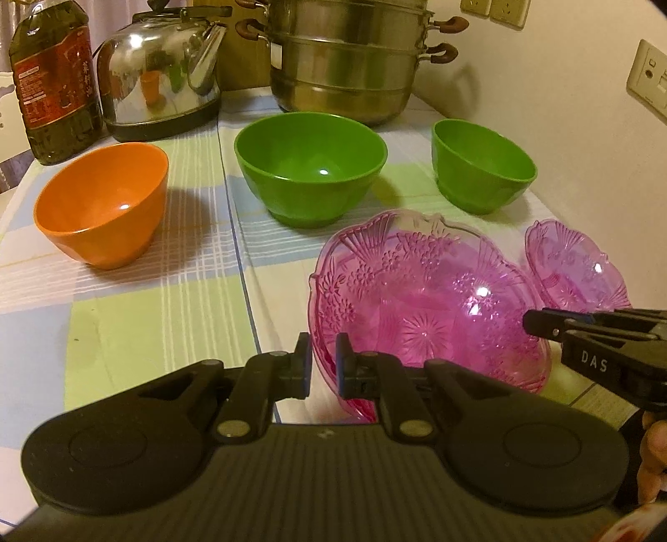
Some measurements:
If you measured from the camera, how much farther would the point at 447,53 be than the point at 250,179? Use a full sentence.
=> The distance from the camera to the point at 447,53 exceeds that to the point at 250,179 by 14.0cm.
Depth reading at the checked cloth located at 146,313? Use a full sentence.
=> The distance between the camera and the checked cloth located at 146,313 comes out to 23.5cm.
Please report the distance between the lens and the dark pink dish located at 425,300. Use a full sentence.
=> The dark pink dish located at 425,300 appears at a camera distance of 23.6cm.
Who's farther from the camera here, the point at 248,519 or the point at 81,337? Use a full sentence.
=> Of the point at 248,519 and the point at 81,337, the more remote from the camera is the point at 81,337.
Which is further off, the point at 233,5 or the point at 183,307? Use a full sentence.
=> Of the point at 233,5 and the point at 183,307, the one farther from the camera is the point at 233,5.
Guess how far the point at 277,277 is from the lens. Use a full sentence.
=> The camera is separated from the point at 277,277 by 27.6cm.
